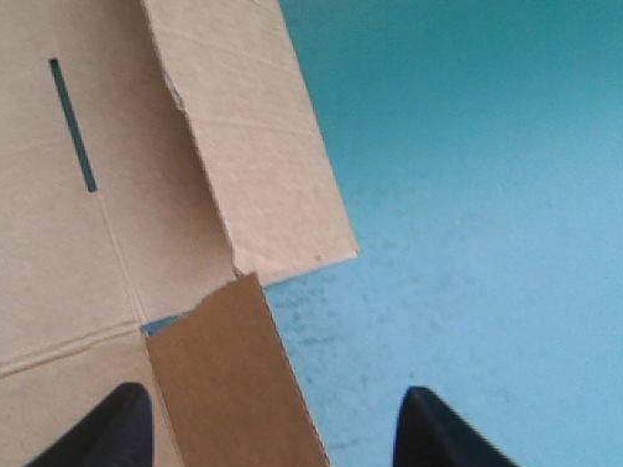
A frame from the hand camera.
### The box seen at (94,163) — how far ahead of the fingertips along the approach axis? Give it in metres.
about 0.149 m

### Give me the in-plane correction for aiming the gripper at the box seen at (94,163). Give it in metres.
left 0.073 m / up 0.024 m

